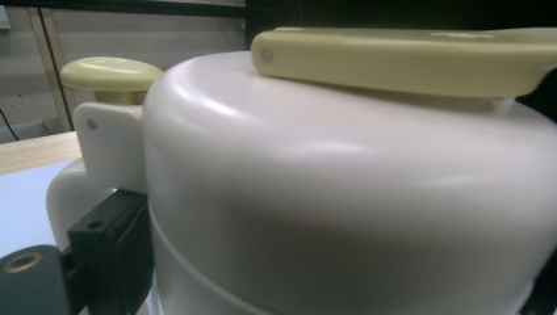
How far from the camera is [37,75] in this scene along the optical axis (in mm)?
1039

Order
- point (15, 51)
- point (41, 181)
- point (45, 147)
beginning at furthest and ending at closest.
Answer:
1. point (15, 51)
2. point (45, 147)
3. point (41, 181)

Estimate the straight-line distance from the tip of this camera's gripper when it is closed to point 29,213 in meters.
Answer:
0.205

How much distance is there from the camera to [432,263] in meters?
0.044

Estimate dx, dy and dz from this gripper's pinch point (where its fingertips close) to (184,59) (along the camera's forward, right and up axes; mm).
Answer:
(1231, -450, 468)

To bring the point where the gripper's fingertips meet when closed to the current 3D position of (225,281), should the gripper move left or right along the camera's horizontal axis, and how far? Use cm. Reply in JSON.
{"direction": "left", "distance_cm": 2.1}

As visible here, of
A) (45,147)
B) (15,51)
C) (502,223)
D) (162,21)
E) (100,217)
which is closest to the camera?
(502,223)

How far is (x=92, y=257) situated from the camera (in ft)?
0.205

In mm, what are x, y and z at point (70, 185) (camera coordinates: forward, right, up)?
(85, -63, -9)

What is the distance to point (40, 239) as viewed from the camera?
7.09 inches

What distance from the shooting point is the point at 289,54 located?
2.57 inches

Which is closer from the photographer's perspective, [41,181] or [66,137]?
[41,181]

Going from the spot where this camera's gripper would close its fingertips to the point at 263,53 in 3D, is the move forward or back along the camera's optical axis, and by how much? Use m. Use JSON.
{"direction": "back", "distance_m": 0.045}

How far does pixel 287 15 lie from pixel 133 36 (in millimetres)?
642

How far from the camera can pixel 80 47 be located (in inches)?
42.72

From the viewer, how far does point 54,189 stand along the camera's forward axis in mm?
86

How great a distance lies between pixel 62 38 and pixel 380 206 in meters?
1.352

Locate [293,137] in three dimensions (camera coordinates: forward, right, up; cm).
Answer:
(4.8, 0.3, 0.3)

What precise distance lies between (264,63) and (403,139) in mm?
38

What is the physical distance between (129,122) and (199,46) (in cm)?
142.7

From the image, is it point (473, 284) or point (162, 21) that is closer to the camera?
point (473, 284)

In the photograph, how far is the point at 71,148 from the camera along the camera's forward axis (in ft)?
1.001

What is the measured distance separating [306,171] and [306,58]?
31 mm

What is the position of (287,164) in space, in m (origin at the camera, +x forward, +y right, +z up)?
(0.046, 0.002, -0.001)

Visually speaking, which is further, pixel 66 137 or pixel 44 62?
pixel 44 62

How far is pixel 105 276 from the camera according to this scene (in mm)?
63

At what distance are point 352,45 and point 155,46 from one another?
138.5 centimetres
